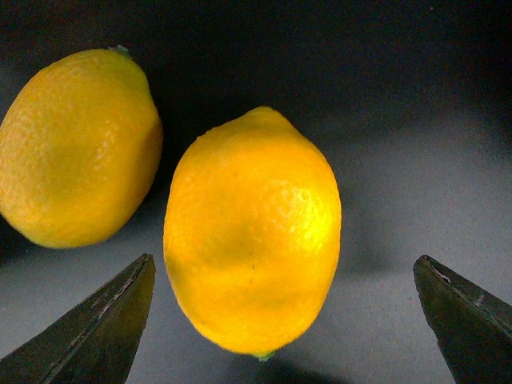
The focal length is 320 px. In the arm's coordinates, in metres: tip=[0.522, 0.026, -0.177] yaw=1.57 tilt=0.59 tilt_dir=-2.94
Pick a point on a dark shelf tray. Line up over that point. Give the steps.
Dark shelf tray: at (417, 160)
Where the gripper would land: (281, 267)
Error right in the picture ≈ 0.058 m
Error up in the picture ≈ 0.041 m
Picture right, in the arm's axes = (cos(yaw), sin(yaw)) = (cos(1.57), sin(1.57)) = (0.001, 1.000)
Picture up, in the arm's axes = (-sin(yaw), cos(yaw)) = (-1.000, 0.001)
Move = error right · picture right + error up · picture up = 0.058 · (0.001, 1.000) + 0.041 · (-1.000, 0.001) = (-0.041, 0.058) m
Target = tip + move = (0.522, 0.026) + (-0.041, 0.058) = (0.481, 0.084) m
Distance to move = √((-0.041)² + 0.058²) = 0.071 m
Lined up before the move (within 0.02 m)? 0.071 ≥ 0.02, so no
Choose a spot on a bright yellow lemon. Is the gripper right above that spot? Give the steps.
Bright yellow lemon: at (252, 232)
Where the gripper would land: (281, 267)
Error right in the picture ≈ -0.008 m
Error up in the picture ≈ 0.011 m
Picture right, in the arm's axes = (cos(yaw), sin(yaw)) = (cos(1.57), sin(1.57)) = (0.001, 1.000)
Picture up, in the arm's axes = (-sin(yaw), cos(yaw)) = (-1.000, 0.001)
Move = error right · picture right + error up · picture up = -0.008 · (0.001, 1.000) + 0.011 · (-1.000, 0.001) = (-0.011, -0.008) m
Target = tip + move = (0.522, 0.026) + (-0.011, -0.008) = (0.511, 0.018) m
Distance to move = √((-0.011)² + (-0.008)²) = 0.014 m
Lined up (within 0.02 m)? 0.014 < 0.02, so yes
